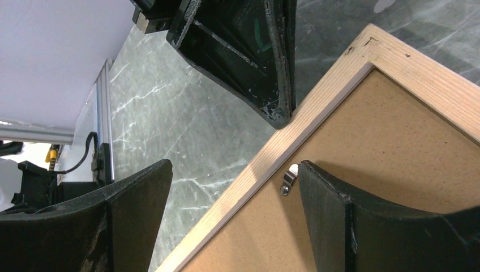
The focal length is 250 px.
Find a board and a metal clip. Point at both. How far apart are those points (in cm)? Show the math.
Board: pixel (447, 94), depth ≈ 10.1 cm
Metal clip: pixel (290, 175), depth ≈ 15.9 cm
Offset in the image plane ≈ 6.9 cm
Depth offset = 15.9 − 10.1 = 5.8 cm
Straight-line distance = √(offset in the image plane² + depth offset²) = √(6.9² + 5.8²) = 9.0 cm
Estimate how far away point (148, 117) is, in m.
0.354
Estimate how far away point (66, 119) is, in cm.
65.3
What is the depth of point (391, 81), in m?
0.125
